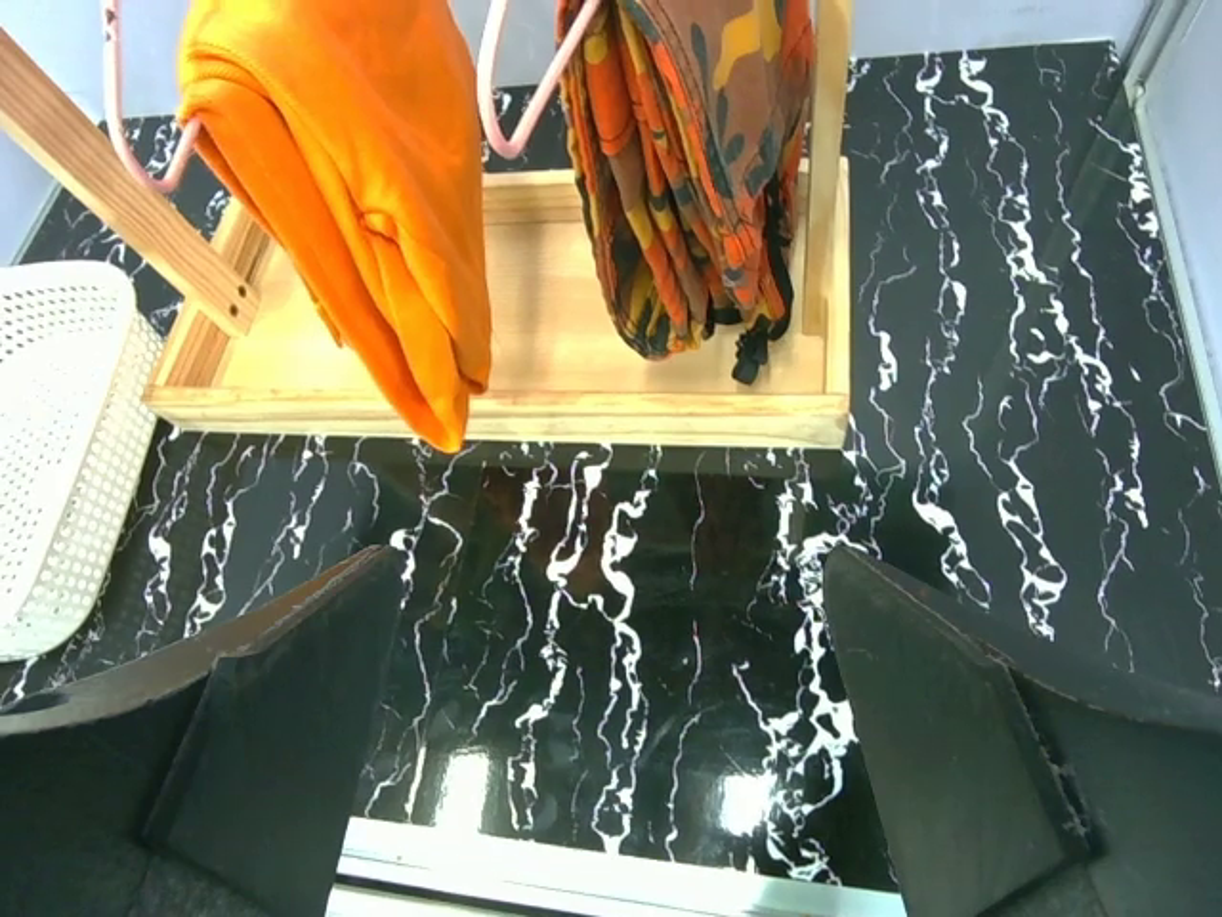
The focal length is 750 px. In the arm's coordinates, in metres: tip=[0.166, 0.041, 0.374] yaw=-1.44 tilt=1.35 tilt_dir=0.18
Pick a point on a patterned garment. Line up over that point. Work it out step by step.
Patterned garment: pixel (684, 94)
Where the gripper would land: (727, 755)
Gap right in the image ≈ 0.018 m (measured in the arm's xy plane; from this camera angle, the point appears left of the landing spot)
Gap up in the image ≈ 0.205 m
Image right, in the arm's axes = (cos(yaw), sin(yaw)) = (cos(-1.44), sin(-1.44)) = (0.130, -0.991)
Image up, in the arm's axes = (-sin(yaw), cos(yaw)) = (0.991, 0.130)
Move = gap right · image right + gap up · image up = 0.018 · (0.130, -0.991) + 0.205 · (0.991, 0.130) = (0.205, 0.009) m
Goal = tip + move = (0.166, 0.041) + (0.205, 0.009) = (0.371, 0.050) m
Distance to move = √(0.205² + 0.009²) = 0.205 m
Lined up already (within 0.02 m)? 0.205 ≥ 0.02, so no
